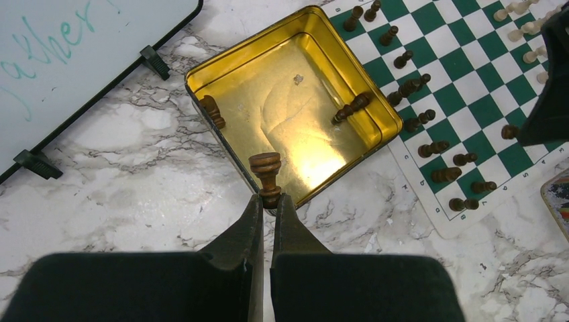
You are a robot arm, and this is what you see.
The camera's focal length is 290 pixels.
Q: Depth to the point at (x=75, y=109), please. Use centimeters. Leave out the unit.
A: 28.3
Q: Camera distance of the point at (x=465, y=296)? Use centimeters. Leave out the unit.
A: 34.4
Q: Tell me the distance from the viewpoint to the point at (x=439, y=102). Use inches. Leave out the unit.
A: 14.9
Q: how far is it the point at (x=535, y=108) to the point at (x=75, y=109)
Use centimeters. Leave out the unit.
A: 42.7
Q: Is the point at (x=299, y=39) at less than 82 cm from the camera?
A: yes
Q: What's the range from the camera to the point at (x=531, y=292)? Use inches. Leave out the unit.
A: 14.1
